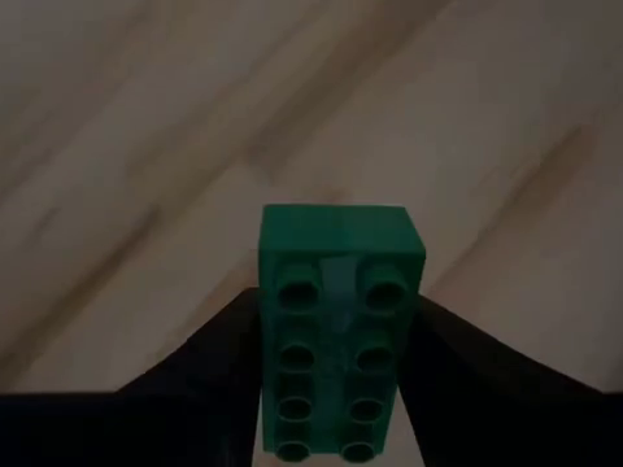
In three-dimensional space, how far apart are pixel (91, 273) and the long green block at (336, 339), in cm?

Around 17.9 cm, point to point.

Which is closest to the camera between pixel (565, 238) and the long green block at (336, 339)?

The long green block at (336, 339).

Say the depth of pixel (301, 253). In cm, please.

The depth is 8.5 cm.

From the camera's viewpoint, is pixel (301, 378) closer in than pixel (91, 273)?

yes

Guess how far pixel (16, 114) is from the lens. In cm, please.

That's 21.6 cm.

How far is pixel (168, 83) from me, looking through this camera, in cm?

Looks like 22.8 cm.

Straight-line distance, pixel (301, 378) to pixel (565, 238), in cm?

It comes to 23.4 cm.

